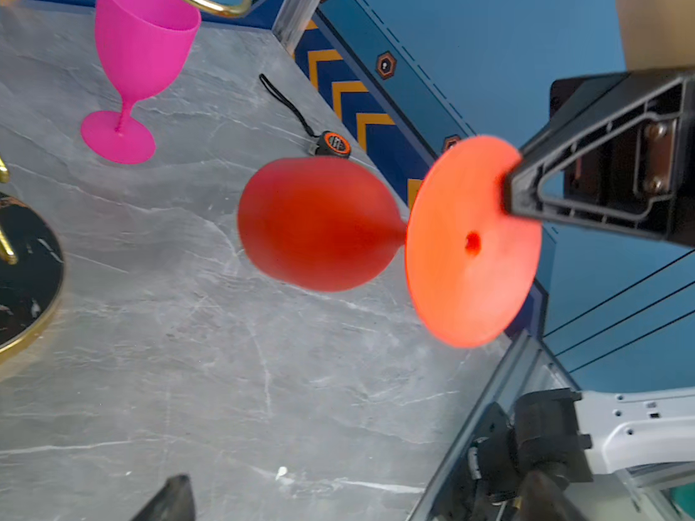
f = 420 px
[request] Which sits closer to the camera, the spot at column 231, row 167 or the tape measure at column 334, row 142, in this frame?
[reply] the spot at column 231, row 167
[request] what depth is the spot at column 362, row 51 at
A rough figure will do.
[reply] 81 centimetres
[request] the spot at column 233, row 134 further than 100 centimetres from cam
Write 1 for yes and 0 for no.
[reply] 0
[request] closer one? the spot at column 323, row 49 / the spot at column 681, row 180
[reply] the spot at column 681, row 180
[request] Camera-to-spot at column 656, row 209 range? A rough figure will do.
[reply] 18 centimetres
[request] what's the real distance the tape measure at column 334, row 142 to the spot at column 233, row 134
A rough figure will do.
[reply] 16 centimetres
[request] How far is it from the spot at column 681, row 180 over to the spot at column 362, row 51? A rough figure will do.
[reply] 73 centimetres
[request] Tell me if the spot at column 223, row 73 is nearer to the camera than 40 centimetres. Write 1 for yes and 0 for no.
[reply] 0
